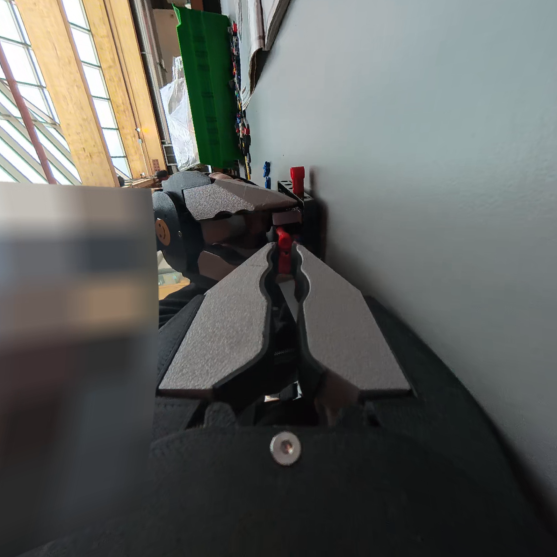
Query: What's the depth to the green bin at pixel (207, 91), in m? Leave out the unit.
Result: 0.545
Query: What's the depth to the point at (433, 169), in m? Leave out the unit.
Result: 0.064
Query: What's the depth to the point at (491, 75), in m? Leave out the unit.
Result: 0.047
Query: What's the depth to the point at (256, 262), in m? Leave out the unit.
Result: 0.115
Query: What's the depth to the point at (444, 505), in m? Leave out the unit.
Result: 0.043
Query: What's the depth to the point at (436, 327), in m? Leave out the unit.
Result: 0.072
